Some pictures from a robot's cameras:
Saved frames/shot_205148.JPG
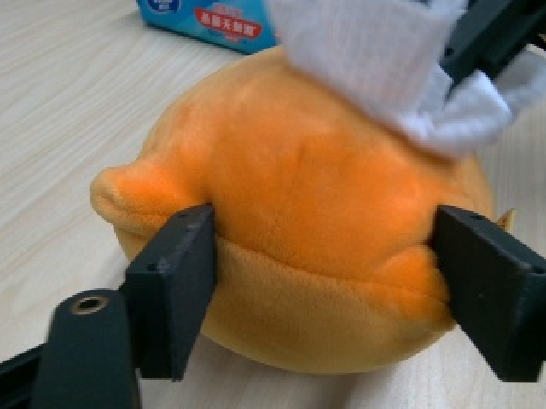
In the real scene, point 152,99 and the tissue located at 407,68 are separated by 8 in, point to point.
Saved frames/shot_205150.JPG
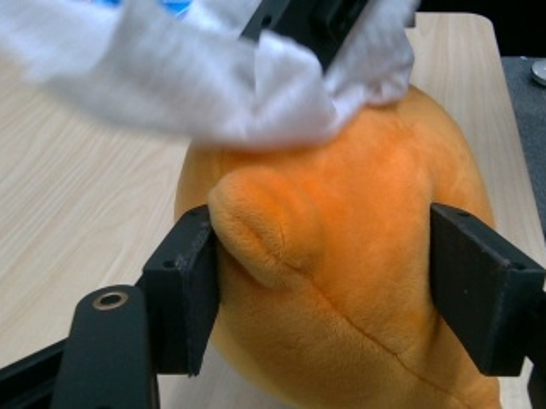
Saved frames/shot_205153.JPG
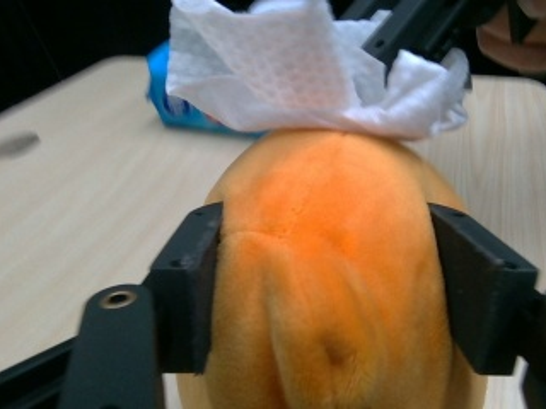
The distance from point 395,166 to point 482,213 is 8 in.
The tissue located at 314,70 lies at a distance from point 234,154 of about 9 in.
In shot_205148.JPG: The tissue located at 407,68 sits 4 in from the camera.
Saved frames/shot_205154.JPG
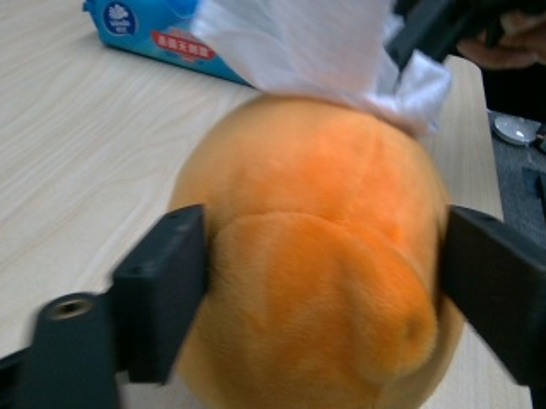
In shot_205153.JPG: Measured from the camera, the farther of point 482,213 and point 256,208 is point 482,213.
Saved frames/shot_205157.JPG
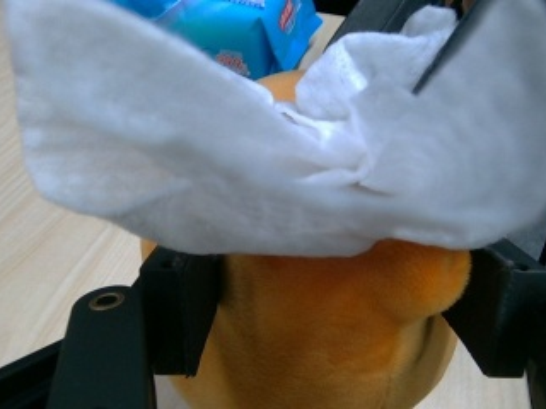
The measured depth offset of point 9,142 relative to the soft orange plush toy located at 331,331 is 8 in.
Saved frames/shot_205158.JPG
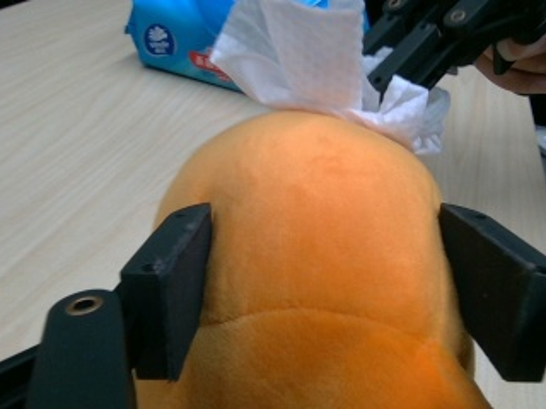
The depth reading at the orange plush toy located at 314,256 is 3 in.
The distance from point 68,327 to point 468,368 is 3 in.
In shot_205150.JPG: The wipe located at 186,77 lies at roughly 3 in from the camera.
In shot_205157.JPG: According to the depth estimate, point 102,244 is 8 in from the camera.
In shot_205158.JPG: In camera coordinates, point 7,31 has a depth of 16 in.
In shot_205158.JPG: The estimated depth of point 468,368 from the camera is 3 in.
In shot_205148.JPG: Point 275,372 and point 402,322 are 3 in apart.
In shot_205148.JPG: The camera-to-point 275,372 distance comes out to 6 in.
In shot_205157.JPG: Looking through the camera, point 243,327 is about 3 in away.
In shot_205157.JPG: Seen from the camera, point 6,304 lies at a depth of 7 in.
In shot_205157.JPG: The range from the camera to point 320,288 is 3 in.
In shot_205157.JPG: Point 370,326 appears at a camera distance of 3 in.
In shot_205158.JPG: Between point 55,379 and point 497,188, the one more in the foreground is point 55,379.
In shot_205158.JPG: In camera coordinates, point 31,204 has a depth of 9 in.
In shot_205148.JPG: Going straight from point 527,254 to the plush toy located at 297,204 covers 2 in.
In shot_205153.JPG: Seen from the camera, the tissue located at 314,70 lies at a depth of 4 in.
